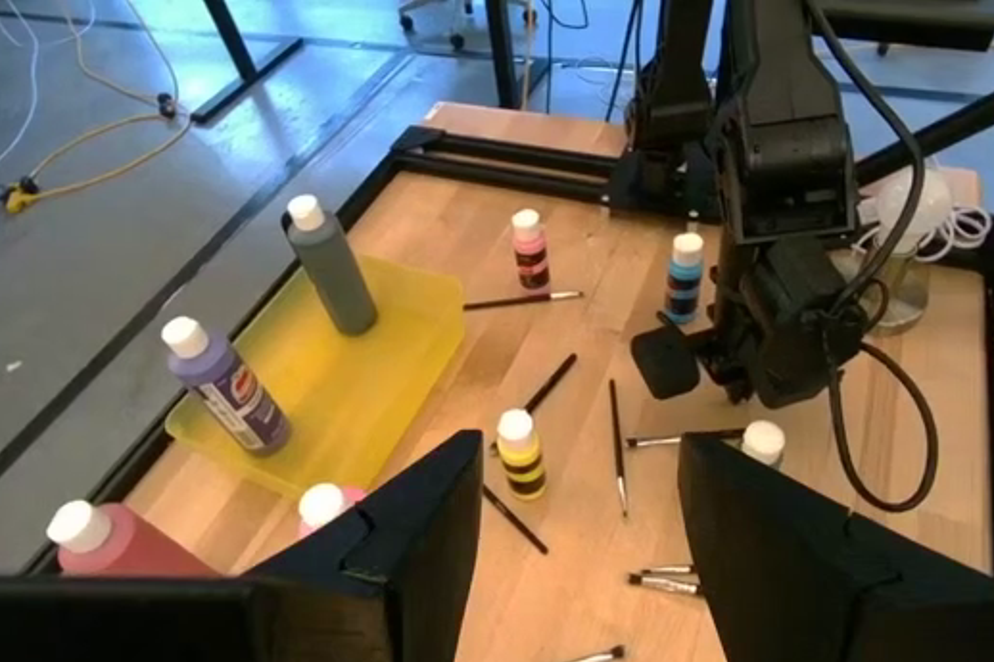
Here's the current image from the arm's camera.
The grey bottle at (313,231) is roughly 2 inches across.
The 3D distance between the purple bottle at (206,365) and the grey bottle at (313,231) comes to 6 inches.
